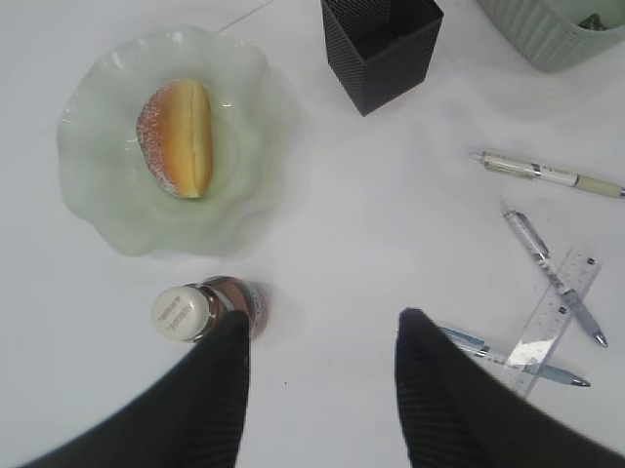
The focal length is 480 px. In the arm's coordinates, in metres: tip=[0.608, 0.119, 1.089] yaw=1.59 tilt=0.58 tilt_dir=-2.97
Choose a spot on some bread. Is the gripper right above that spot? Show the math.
Bread: at (174, 119)
Where the gripper would land: (351, 323)
Offset right in the image ≈ -0.154 m
Offset up in the image ≈ 0.176 m
Image right, in the arm's axes = (cos(yaw), sin(yaw)) = (cos(1.59), sin(1.59)) = (-0.019, 1.000)
Image up, in the arm's axes = (-sin(yaw), cos(yaw)) = (-1.000, -0.019)
Move = offset right × image right + offset up × image up = -0.154 × (-0.019, 1.000) + 0.176 × (-1.000, -0.019) = (-0.173, -0.157) m
Goal = tip + move = (0.608, 0.119) + (-0.173, -0.157) = (0.435, -0.038) m
Length of the move = √((-0.173)² + (-0.157)²) = 0.234 m
Lined up (within 0.02 m)? 0.234 ≥ 0.02, so no
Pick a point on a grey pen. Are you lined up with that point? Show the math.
Grey pen: at (518, 219)
Where the gripper would land: (351, 323)
Offset right in the image ≈ 0.149 m
Offset up in the image ≈ 0.094 m
Image right, in the arm's axes = (cos(yaw), sin(yaw)) = (cos(1.59), sin(1.59)) = (-0.019, 1.000)
Image up, in the arm's axes = (-sin(yaw), cos(yaw)) = (-1.000, -0.019)
Move = offset right × image right + offset up × image up = 0.149 × (-0.019, 1.000) + 0.094 × (-1.000, -0.019) = (-0.097, 0.147) m
Goal = tip + move = (0.608, 0.119) + (-0.097, 0.147) = (0.511, 0.266) m
Length of the move = √((-0.097)² + 0.147²) = 0.176 m
Lined up (within 0.02 m)? 0.176 ≥ 0.02, so no
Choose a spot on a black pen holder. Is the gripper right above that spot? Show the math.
Black pen holder: at (381, 38)
Where the gripper would land: (351, 323)
Offset right in the image ≈ 0.031 m
Offset up in the image ≈ 0.277 m
Image right, in the arm's axes = (cos(yaw), sin(yaw)) = (cos(1.59), sin(1.59)) = (-0.019, 1.000)
Image up, in the arm's axes = (-sin(yaw), cos(yaw)) = (-1.000, -0.019)
Move = offset right × image right + offset up × image up = 0.031 × (-0.019, 1.000) + 0.277 × (-1.000, -0.019) = (-0.278, 0.026) m
Goal = tip + move = (0.608, 0.119) + (-0.278, 0.026) = (0.330, 0.145) m
Length of the move = √((-0.278)² + 0.026²) = 0.279 m
Lined up (within 0.02 m)? 0.279 ≥ 0.02, so no
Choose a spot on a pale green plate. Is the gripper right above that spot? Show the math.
Pale green plate: at (109, 187)
Where the gripper would land: (351, 323)
Offset right in the image ≈ -0.226 m
Offset up in the image ≈ 0.123 m
Image right, in the arm's axes = (cos(yaw), sin(yaw)) = (cos(1.59), sin(1.59)) = (-0.019, 1.000)
Image up, in the arm's axes = (-sin(yaw), cos(yaw)) = (-1.000, -0.019)
Move = offset right × image right + offset up × image up = -0.226 × (-0.019, 1.000) + 0.123 × (-1.000, -0.019) = (-0.119, -0.228) m
Goal = tip + move = (0.608, 0.119) + (-0.119, -0.228) = (0.489, -0.109) m
Length of the move = √((-0.119)² + (-0.228)²) = 0.257 m
Lined up (within 0.02 m)? 0.257 ≥ 0.02, so no
